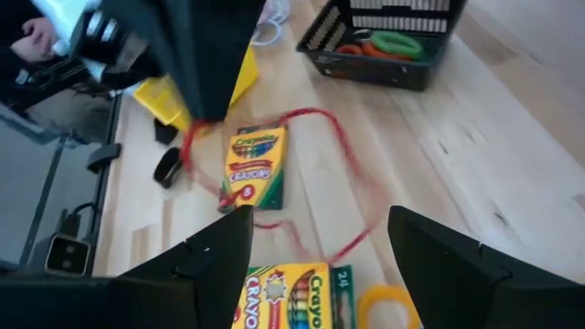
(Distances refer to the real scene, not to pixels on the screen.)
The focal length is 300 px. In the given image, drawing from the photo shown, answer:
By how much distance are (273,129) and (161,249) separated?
0.188 m

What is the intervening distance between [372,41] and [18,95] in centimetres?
74.7

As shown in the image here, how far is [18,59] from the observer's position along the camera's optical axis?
62.5 cm

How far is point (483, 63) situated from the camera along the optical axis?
319mm

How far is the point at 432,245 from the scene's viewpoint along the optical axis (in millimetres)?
77

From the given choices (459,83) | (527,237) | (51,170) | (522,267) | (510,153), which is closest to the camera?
(522,267)

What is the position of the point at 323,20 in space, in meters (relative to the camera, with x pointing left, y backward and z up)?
(-0.039, -0.372, 0.179)

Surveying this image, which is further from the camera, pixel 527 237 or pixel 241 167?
pixel 241 167

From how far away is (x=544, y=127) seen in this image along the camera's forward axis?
26.3 centimetres

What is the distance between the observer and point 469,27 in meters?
0.350

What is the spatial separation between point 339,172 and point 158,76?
0.188 meters

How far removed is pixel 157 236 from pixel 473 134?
356 millimetres

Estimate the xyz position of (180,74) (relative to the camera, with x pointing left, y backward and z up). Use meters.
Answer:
(0.049, -0.132, 0.040)

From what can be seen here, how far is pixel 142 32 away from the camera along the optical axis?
0.149 meters

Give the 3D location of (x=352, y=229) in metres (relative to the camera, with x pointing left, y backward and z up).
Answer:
(-0.055, -0.276, -0.060)

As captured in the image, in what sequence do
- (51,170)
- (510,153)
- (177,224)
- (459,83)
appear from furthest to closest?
(51,170) → (177,224) → (459,83) → (510,153)

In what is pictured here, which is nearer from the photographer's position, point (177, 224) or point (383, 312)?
point (383, 312)

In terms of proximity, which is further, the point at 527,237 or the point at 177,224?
the point at 177,224

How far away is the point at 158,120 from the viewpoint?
0.442 meters

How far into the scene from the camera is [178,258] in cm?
6.5

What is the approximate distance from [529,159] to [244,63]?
1.079 ft

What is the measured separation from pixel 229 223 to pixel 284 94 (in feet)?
1.083

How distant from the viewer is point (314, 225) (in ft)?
0.953
